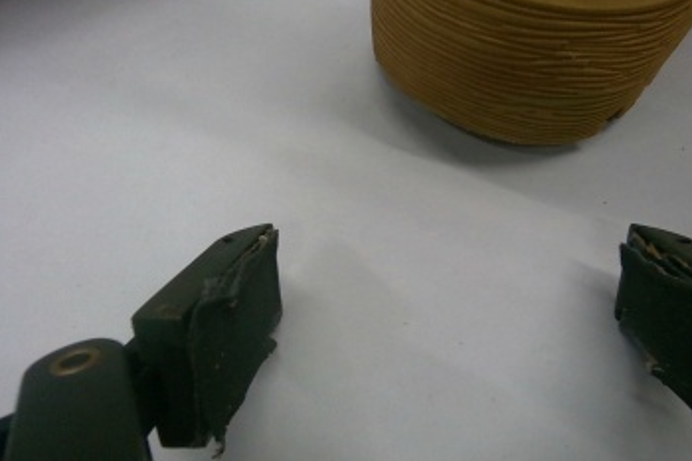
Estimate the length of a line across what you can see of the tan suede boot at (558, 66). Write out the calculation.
Actual size ~ 7.3 cm
Edges: (382, 66), (661, 66)
Size in the image = 661 - 382 = 279 px
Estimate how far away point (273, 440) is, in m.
0.090
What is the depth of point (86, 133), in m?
0.129
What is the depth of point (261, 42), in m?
0.148
